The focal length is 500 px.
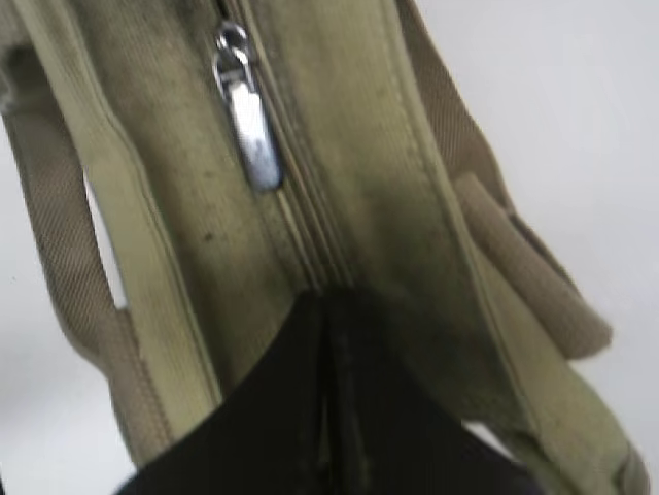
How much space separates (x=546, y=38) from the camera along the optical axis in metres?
0.337

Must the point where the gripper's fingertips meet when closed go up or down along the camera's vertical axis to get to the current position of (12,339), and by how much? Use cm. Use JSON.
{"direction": "down", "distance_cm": 3.4}

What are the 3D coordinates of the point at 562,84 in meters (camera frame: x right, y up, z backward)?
(0.151, 0.095, -0.333)

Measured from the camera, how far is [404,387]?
3.10 inches

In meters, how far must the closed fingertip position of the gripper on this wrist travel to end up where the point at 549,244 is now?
0.239

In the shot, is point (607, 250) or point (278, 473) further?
point (607, 250)

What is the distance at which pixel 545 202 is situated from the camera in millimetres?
320

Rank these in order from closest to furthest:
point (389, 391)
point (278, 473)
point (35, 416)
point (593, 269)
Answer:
point (278, 473), point (389, 391), point (35, 416), point (593, 269)

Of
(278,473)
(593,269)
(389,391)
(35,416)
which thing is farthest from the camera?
(593,269)

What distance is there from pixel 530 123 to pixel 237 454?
31.5 centimetres

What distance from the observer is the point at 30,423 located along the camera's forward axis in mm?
266

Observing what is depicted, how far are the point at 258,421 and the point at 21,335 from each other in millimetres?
261

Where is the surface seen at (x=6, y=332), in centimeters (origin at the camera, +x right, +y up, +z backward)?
(-17.6, -5.6, -27.5)

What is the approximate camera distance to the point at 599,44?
33.8 cm

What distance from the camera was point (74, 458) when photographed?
0.264m

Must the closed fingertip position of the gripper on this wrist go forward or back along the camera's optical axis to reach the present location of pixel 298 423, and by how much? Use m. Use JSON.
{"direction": "back", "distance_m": 0.052}

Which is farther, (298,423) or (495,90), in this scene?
(495,90)

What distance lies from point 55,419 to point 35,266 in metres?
0.083

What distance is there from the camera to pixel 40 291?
282 millimetres

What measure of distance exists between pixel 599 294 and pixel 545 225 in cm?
5.3

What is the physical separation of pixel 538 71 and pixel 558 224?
0.101 meters

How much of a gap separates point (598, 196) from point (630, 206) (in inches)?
0.86

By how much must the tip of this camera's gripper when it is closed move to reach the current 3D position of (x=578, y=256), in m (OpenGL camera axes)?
(0.154, 0.009, -0.196)

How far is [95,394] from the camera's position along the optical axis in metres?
0.272

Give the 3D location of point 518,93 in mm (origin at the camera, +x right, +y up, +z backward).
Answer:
(121, 88, -331)

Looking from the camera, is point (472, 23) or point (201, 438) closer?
point (201, 438)

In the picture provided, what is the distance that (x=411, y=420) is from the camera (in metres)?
0.070
